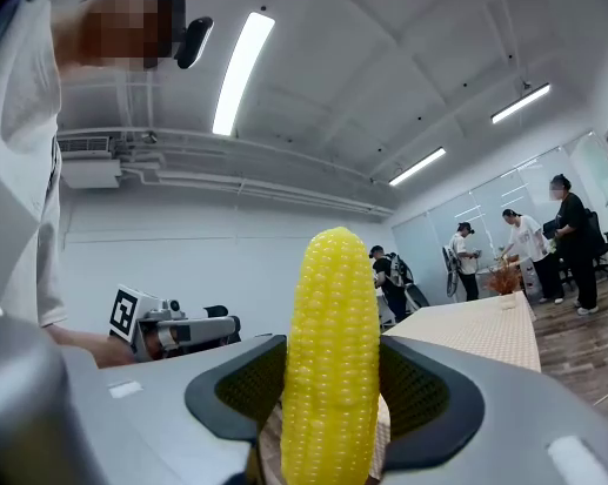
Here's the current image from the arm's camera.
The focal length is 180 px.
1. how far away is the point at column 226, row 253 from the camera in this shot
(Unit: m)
About 2.516 m.
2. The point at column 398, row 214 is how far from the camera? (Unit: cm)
About 428.1 cm.
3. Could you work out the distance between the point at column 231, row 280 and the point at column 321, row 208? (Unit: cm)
About 228.3 cm.
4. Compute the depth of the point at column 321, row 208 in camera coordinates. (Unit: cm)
About 372.8 cm.
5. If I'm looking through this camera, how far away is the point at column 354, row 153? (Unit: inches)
About 137.4 in.
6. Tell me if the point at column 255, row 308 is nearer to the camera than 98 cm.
No.
